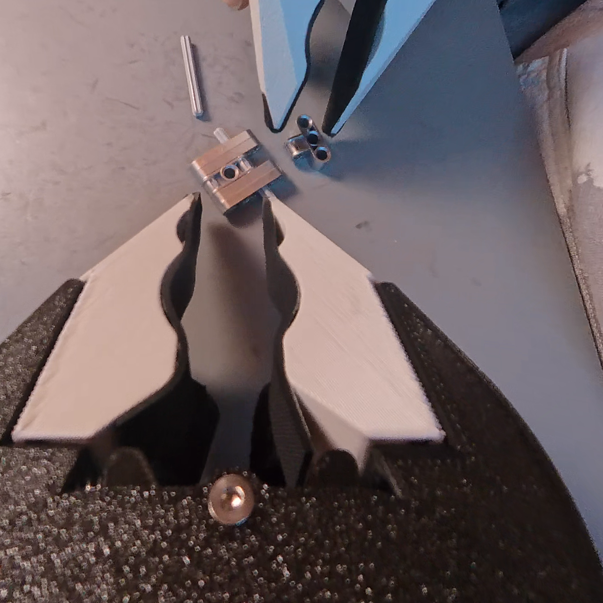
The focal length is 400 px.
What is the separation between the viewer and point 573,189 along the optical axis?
0.179 metres

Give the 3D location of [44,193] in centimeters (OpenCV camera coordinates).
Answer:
(-10.0, -4.3, 13.8)

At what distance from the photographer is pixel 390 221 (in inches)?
6.83

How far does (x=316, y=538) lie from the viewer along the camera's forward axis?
2.14 inches

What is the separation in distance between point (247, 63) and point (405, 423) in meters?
0.164

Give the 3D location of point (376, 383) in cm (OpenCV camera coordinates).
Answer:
(1.2, 1.3, 7.8)

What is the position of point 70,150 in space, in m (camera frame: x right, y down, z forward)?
(-0.094, -0.062, 0.142)

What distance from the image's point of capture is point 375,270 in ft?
0.554

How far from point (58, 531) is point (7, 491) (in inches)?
0.51

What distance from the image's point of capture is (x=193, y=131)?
0.514ft

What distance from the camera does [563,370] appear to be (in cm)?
18.2

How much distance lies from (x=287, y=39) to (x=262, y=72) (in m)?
0.016

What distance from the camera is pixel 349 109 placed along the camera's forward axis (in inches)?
6.00

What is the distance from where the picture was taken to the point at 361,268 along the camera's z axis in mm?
104

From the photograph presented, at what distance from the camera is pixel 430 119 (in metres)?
0.186
